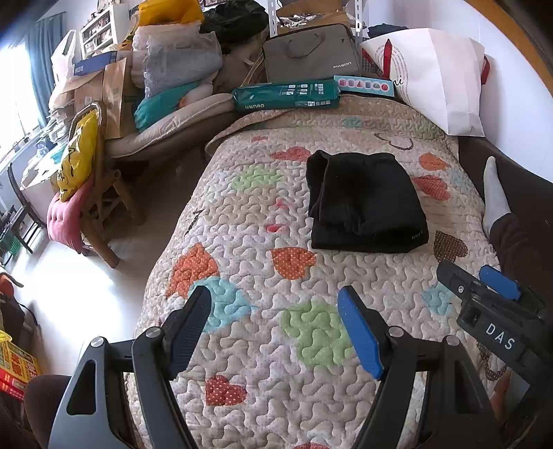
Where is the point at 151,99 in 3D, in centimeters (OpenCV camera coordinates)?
(-41.5, -44.7, 52.4)

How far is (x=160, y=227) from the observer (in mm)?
852

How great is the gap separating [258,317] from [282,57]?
3.015 feet

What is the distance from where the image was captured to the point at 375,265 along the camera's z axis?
278mm

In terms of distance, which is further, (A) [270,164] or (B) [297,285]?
(A) [270,164]

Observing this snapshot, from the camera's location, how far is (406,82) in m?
0.44

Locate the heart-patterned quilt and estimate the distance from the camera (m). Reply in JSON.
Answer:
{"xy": [263, 263], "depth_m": 0.290}

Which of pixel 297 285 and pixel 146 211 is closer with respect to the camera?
pixel 297 285

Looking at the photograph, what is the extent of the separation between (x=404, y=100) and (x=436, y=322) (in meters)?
0.68

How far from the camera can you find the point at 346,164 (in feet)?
1.02

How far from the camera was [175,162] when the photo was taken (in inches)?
48.17

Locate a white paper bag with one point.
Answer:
(439, 76)

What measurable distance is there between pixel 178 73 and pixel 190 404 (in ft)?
2.96

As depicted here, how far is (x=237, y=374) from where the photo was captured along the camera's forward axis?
0.629 feet

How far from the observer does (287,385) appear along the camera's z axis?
0.18 meters

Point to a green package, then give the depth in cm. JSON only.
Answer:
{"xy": [287, 95], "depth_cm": 53.9}

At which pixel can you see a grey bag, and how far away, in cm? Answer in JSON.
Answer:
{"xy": [311, 52], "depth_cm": 60.0}

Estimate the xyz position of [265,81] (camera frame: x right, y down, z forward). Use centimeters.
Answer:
(-3.8, -63.0, 72.5)

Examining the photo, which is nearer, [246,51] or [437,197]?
[437,197]

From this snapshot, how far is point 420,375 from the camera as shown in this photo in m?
0.16

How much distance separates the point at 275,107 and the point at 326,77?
0.860ft

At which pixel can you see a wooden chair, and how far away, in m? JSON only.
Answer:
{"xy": [100, 207], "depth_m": 0.635}
